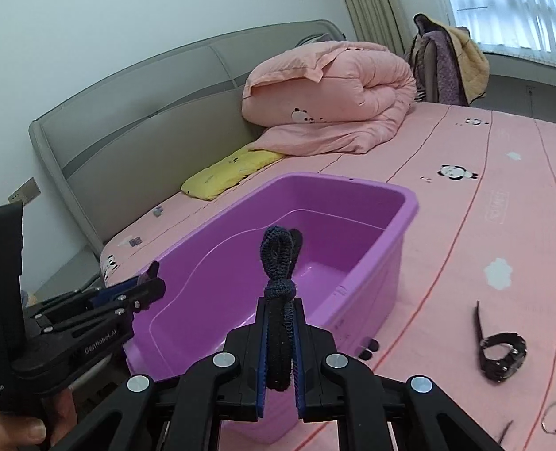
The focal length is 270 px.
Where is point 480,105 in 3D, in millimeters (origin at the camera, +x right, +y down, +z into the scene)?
(1307, -813, 1284)

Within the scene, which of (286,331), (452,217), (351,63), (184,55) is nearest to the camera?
(286,331)

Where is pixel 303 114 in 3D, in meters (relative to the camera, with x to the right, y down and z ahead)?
(0.098, -0.439, 1.010)

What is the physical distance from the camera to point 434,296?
0.375 m

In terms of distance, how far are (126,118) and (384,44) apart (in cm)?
205.9

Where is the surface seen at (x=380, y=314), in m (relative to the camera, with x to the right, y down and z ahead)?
(0.142, 0.121, 0.343)

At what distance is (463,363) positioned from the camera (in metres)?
0.267

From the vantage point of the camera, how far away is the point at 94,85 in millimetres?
906

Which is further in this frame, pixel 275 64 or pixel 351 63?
pixel 275 64

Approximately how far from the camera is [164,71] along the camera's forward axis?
1.030m

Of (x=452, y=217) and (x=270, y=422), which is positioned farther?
(x=452, y=217)

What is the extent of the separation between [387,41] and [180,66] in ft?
5.665

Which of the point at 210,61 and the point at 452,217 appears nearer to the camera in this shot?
the point at 452,217

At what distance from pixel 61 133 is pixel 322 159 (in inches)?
42.56

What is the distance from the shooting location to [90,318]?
0.134 metres

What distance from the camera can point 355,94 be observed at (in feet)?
2.823

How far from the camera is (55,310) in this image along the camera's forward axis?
0.505ft

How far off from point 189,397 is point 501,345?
411mm

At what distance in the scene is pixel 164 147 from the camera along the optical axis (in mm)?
1056

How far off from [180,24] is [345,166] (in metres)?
1.192

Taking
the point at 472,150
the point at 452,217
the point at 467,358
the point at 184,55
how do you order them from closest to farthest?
the point at 467,358
the point at 452,217
the point at 472,150
the point at 184,55

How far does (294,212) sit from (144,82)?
100.8 cm

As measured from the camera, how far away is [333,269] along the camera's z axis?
0.498 metres
